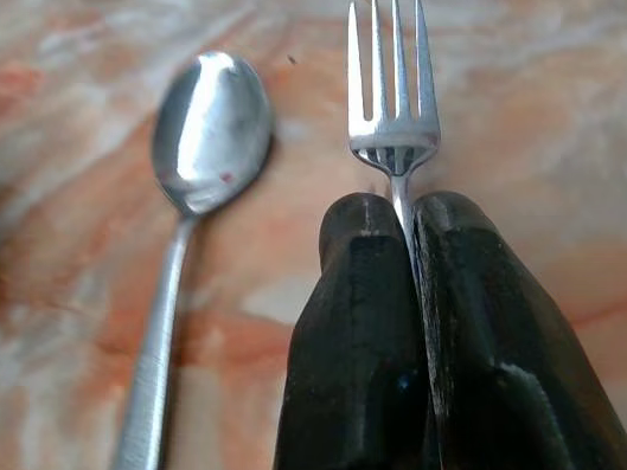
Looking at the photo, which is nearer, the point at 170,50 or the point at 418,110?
the point at 418,110

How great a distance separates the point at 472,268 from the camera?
0.07 metres

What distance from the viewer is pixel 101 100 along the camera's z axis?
0.19m

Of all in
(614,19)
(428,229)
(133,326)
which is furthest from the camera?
(614,19)

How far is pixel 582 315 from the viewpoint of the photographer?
10.7 cm

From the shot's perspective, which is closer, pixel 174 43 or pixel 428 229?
pixel 428 229

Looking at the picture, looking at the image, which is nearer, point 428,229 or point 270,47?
point 428,229

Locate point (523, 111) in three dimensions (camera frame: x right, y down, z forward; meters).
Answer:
(0.065, -0.038, 0.145)

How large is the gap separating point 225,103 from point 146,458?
0.304 feet

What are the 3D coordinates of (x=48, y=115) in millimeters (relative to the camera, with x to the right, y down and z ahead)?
(-105, -48, 193)

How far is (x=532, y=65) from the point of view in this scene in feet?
0.51

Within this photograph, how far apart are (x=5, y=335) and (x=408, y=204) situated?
112 millimetres

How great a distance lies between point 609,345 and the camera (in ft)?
0.33

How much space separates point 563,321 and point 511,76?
112 millimetres

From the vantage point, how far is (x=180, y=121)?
141 mm

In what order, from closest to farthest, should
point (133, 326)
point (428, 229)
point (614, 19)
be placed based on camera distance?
point (428, 229), point (133, 326), point (614, 19)

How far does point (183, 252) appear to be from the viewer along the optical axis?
5.14 inches

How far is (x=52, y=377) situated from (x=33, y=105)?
127mm

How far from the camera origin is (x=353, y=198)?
4.01 inches

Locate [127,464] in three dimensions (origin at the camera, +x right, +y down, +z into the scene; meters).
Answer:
(-0.038, 0.048, 0.104)

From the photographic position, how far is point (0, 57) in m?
0.23

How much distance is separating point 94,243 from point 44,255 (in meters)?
0.02

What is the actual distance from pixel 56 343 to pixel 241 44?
0.431 feet
